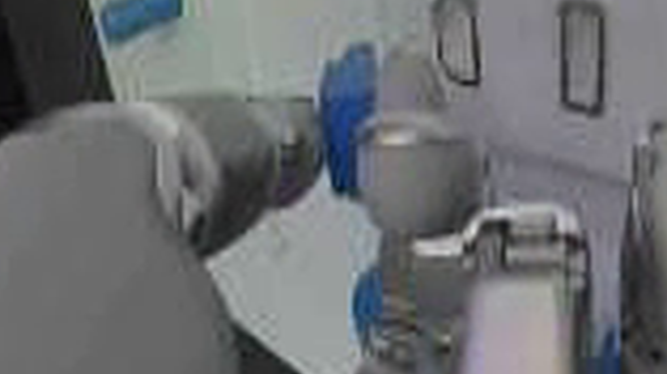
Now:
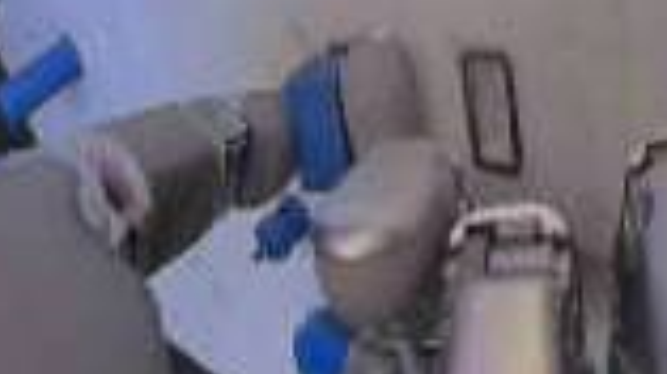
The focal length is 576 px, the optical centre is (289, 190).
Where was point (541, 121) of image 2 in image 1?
[623, 72]
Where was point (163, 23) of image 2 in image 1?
out of view
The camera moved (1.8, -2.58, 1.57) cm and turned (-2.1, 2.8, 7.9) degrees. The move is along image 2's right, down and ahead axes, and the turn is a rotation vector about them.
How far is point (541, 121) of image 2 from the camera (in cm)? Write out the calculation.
In image 1: (623, 72)
Lens distortion: too large to triangulate
Estimated depth ≈ 10.6 cm
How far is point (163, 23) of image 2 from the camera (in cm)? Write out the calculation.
In image 1: out of view, so can't triangulate
Estimated depth ≈ 19.1 cm
